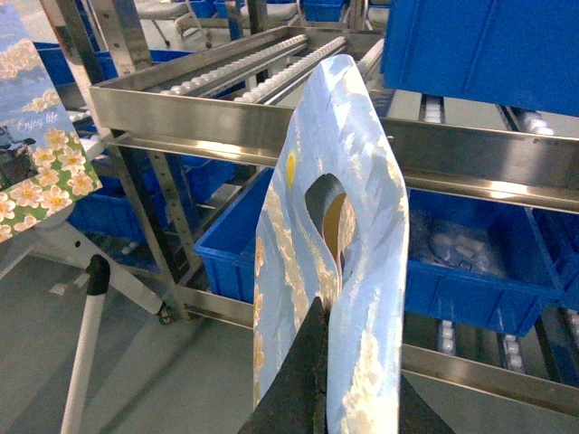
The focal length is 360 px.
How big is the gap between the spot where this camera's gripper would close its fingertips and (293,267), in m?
0.030

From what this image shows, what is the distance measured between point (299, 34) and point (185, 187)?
2.566 ft

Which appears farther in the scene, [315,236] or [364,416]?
[315,236]

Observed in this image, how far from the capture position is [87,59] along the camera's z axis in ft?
2.361

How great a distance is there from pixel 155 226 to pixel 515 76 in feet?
2.930

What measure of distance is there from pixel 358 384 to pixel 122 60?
82.7cm

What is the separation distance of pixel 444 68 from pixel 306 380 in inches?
23.43

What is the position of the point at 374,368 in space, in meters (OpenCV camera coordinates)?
(0.014, 0.026, 0.064)

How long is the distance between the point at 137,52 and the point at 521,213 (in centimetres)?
105.7

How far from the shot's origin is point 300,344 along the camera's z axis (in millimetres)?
76

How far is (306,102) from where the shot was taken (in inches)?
4.68

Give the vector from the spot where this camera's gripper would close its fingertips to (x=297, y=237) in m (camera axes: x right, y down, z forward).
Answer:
(-0.009, -0.018, 0.024)

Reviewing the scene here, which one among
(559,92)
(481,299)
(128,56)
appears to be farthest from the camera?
(481,299)

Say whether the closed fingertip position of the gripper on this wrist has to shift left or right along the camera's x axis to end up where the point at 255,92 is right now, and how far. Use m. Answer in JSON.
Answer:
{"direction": "left", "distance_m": 0.090}

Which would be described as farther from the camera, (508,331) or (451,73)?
(508,331)

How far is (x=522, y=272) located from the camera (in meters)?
0.937

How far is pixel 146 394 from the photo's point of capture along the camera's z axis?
111.0 centimetres

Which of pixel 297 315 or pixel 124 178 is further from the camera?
pixel 124 178

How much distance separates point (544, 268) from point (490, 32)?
0.586 m

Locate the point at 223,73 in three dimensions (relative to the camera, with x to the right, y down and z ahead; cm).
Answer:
(-17.4, -35.7, 86.7)

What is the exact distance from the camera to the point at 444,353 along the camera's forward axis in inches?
31.91

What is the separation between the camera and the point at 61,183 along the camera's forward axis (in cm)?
30.3

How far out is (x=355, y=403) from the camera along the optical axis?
0.066 metres

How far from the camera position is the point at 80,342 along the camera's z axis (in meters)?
0.924

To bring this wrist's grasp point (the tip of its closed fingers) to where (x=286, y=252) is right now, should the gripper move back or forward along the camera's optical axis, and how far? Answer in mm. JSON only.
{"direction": "forward", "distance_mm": 37}

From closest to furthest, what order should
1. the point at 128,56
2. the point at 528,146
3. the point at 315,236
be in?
1. the point at 315,236
2. the point at 528,146
3. the point at 128,56

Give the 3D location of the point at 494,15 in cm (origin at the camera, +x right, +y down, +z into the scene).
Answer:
(27.1, -28.3, 49.2)
